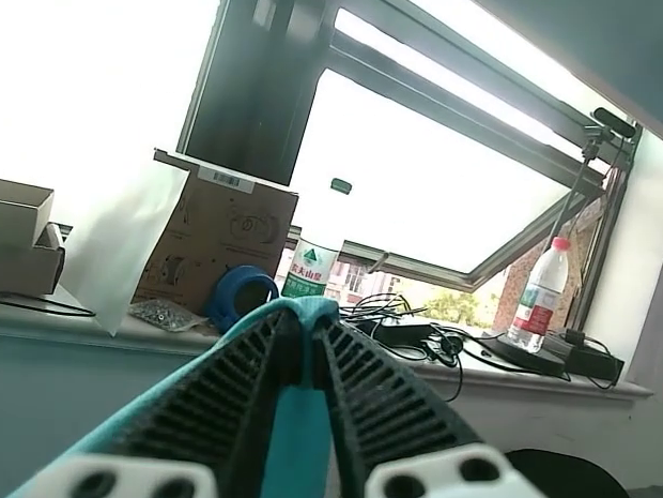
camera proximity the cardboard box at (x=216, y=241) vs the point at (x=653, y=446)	The cardboard box at (x=216, y=241)
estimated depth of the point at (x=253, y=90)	77cm
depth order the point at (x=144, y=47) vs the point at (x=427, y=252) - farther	The point at (x=427, y=252)
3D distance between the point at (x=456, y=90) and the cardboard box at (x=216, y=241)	65cm
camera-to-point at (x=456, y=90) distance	103cm
